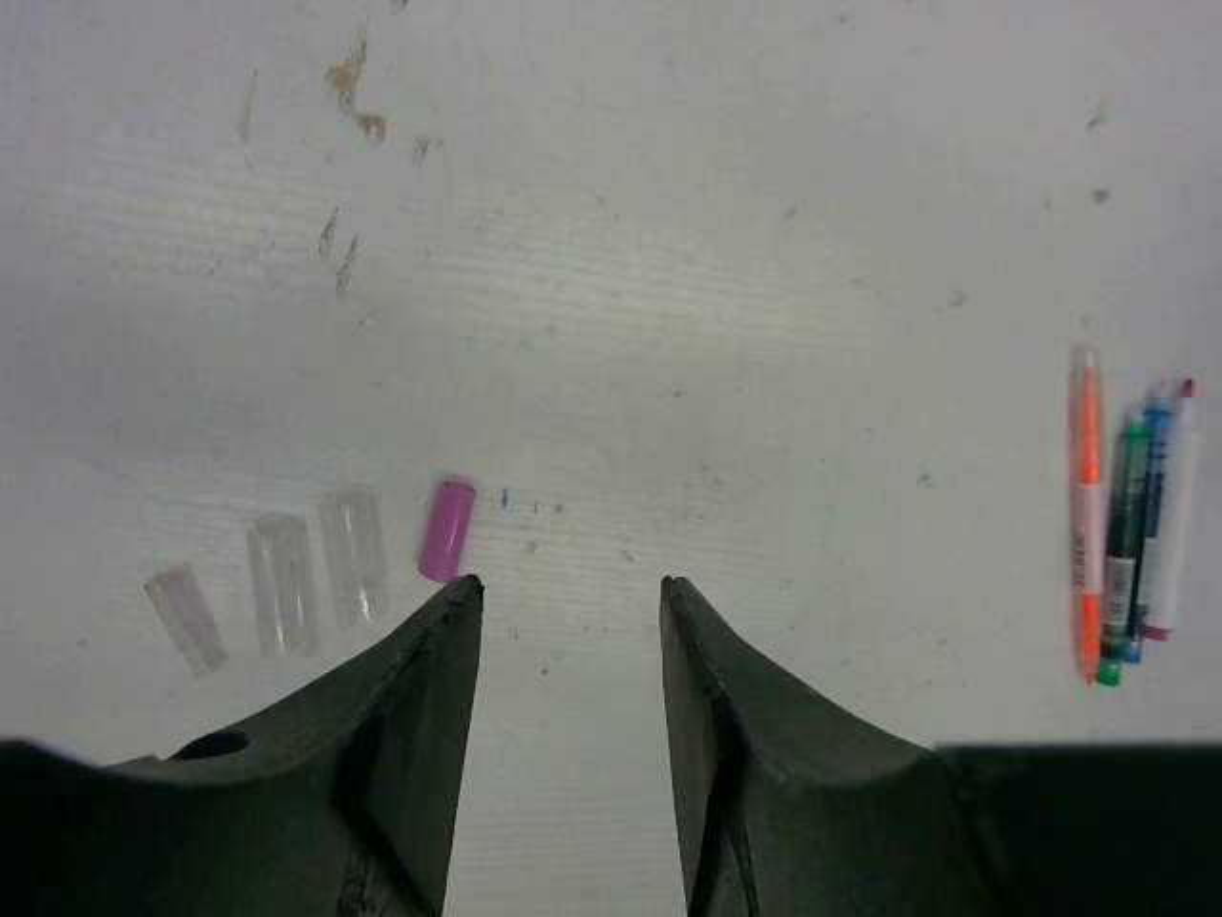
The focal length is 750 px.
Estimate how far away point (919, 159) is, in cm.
25.4
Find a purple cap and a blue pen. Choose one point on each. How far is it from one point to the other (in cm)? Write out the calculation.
Purple cap: pixel (455, 497), depth: about 23.4 cm
Blue pen: pixel (1159, 405), depth: about 29.8 cm
Offset across the image: about 27.2 cm
Depth offset = 29.8 - 23.4 = 6.4 cm
Total distance = sqrt(offset across the image^2 + depth offset^2) = sqrt(27.2^2 + 6.4^2) = 27.9 cm
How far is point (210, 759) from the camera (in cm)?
6.3
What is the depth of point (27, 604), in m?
0.21
